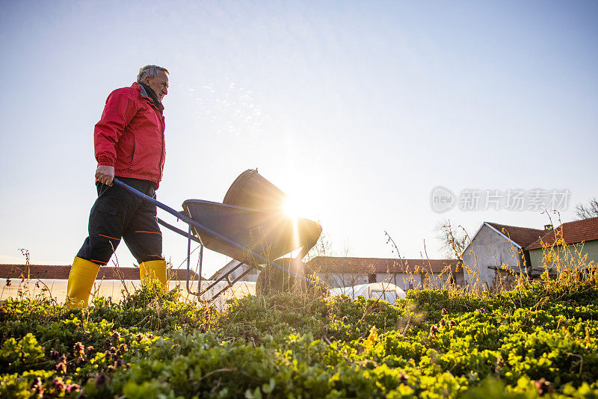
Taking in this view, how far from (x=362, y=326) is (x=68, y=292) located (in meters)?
2.41

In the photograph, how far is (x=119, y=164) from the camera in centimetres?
335

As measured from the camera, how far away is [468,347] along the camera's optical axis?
181cm

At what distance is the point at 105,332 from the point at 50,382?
0.62 metres

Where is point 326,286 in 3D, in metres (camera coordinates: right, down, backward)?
(0.29, 0.91, -3.64)

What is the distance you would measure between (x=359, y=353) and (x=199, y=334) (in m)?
0.79

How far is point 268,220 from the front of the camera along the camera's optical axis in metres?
4.01

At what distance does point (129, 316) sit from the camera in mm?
2543

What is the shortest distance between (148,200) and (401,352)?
99.1 inches

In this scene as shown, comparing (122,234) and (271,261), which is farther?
(271,261)

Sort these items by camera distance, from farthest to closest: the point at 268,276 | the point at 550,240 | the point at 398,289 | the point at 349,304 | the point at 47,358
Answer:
the point at 550,240, the point at 398,289, the point at 268,276, the point at 349,304, the point at 47,358

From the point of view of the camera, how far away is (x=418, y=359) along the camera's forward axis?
1798mm

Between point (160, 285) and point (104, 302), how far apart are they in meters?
0.42

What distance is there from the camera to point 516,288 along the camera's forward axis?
12.1ft

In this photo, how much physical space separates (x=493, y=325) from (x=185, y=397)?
2065 millimetres

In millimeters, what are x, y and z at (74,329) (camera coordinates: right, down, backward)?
(-1414, 817, -2195)

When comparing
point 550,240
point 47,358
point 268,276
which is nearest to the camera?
point 47,358

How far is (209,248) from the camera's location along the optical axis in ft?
13.8

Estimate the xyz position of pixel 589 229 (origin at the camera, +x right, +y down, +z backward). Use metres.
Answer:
(19.06, 1.94, -22.89)

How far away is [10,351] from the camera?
5.46 ft

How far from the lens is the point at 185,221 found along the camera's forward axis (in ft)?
11.5

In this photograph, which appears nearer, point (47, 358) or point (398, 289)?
point (47, 358)

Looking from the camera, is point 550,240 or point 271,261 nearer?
point 271,261
